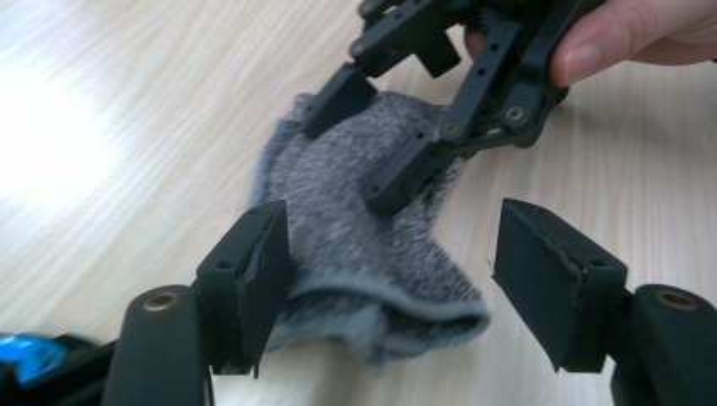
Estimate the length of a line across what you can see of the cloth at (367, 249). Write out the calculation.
True span ≈ 10.9 cm
Edges: (349, 119), (383, 364)
Apparent span = √((383 − 349)² + (364 − 119)²) = 247 px
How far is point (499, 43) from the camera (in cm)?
13.4
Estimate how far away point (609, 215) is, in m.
0.187
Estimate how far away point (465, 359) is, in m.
0.147
